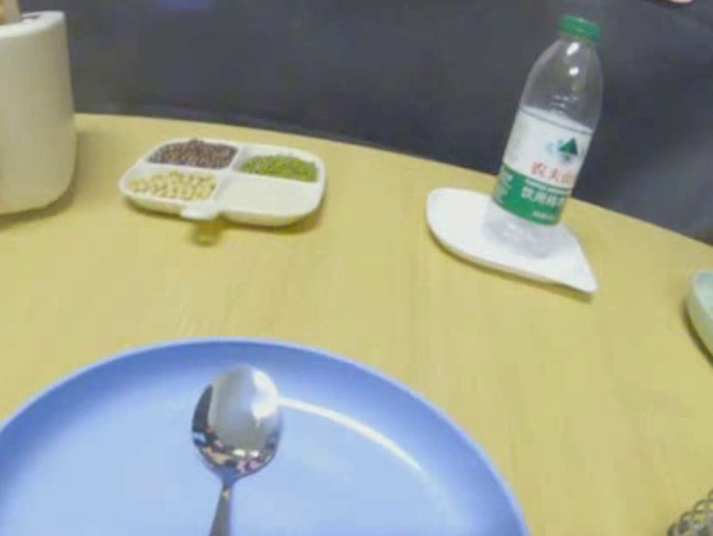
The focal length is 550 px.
What's the camera's distance to the blue plate at pixel (61,485)?
Answer:
Roughly 6.8 inches
What's the camera's distance to point (302,68)?
Answer:
Roughly 25.0 inches
What's the camera's distance to point (529,519)?
Answer:
Roughly 8.4 inches
What's the camera's distance to the white coaster at pixel (476,229)?
Answer:
Roughly 18.4 inches
What's the camera's distance to point (317,199)?
Answer:
Roughly 16.7 inches
